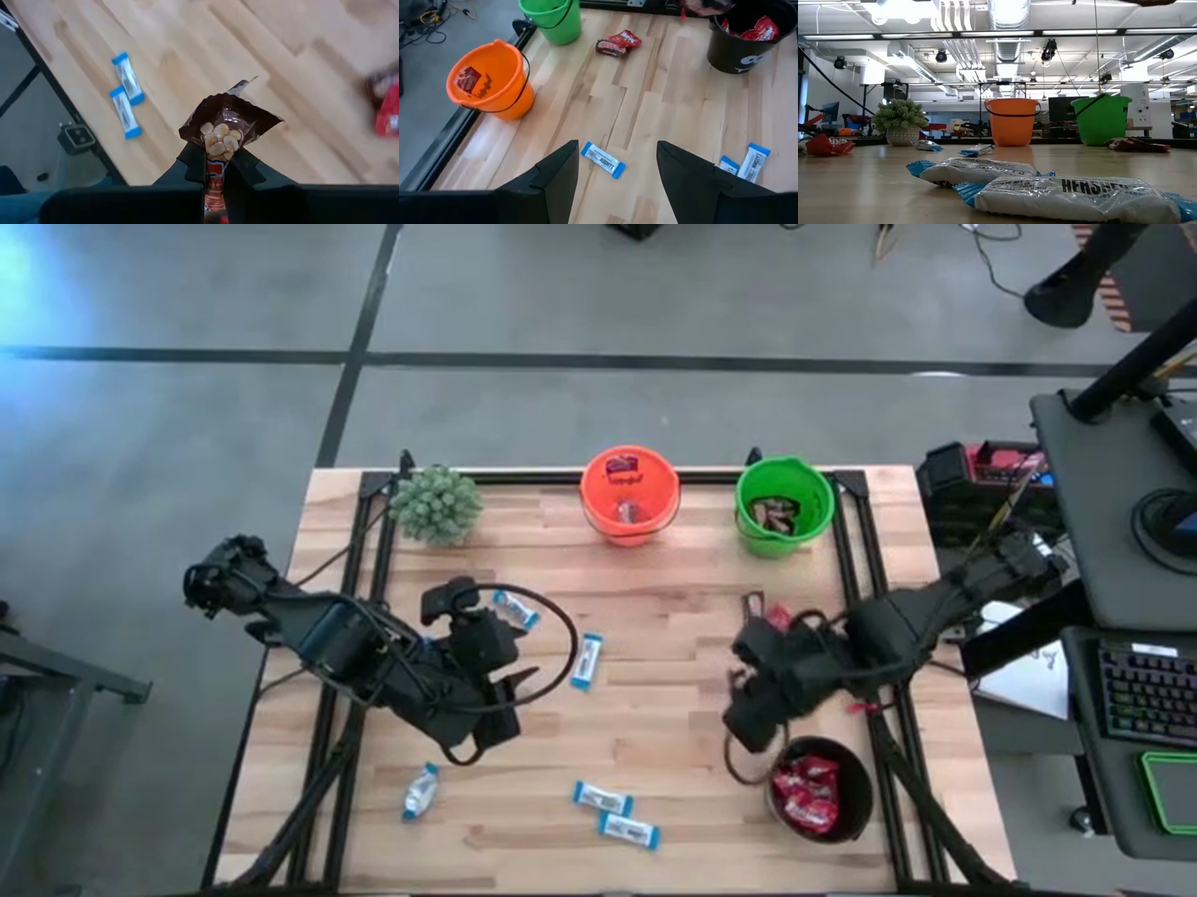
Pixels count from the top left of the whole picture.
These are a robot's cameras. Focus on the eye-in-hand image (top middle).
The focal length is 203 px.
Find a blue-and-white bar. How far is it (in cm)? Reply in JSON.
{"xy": [603, 160], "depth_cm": 41.5}
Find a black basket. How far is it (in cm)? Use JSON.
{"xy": [748, 40], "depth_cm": 37.5}
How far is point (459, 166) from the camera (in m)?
0.48
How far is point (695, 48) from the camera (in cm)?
52.6
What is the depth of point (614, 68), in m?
0.54
